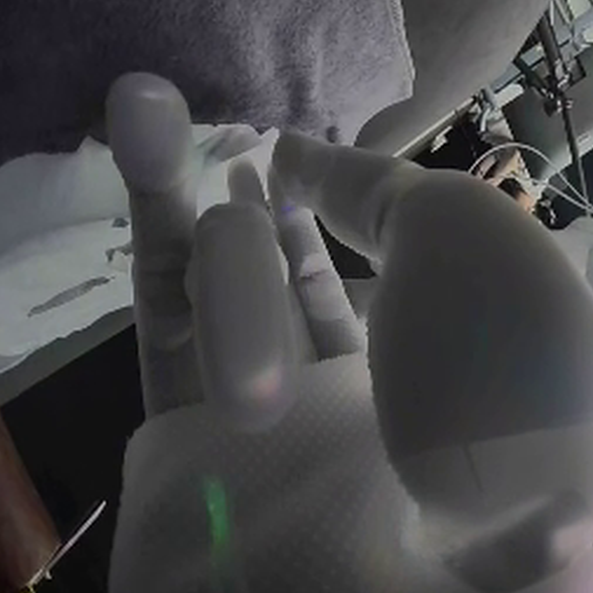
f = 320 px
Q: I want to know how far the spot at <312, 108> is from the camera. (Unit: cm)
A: 16.5 cm
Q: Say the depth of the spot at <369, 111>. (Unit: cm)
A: 22.6 cm
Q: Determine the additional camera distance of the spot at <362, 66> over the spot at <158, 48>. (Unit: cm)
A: 7.6 cm
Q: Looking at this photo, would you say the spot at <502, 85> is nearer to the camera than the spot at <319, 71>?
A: No
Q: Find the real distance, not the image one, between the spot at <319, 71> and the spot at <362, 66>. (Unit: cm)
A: 3.3 cm
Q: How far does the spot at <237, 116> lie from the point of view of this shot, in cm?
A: 13.1 cm
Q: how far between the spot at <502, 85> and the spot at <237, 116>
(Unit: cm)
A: 124.6 cm
